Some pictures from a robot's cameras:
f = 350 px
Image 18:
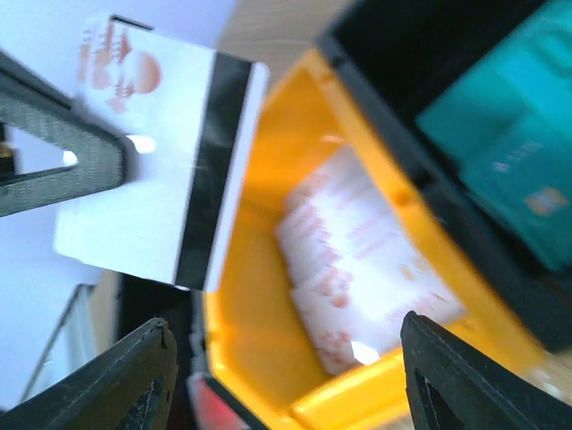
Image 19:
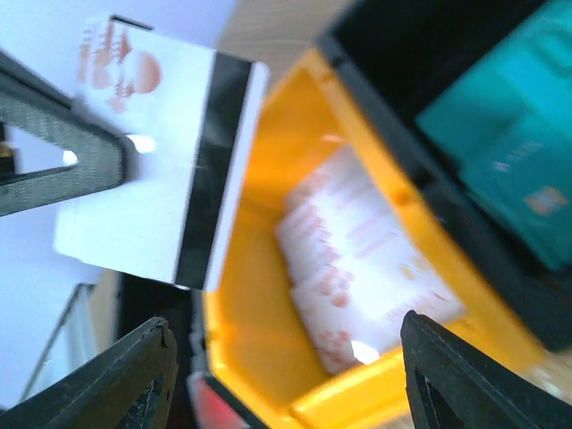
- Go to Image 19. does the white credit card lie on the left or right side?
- left
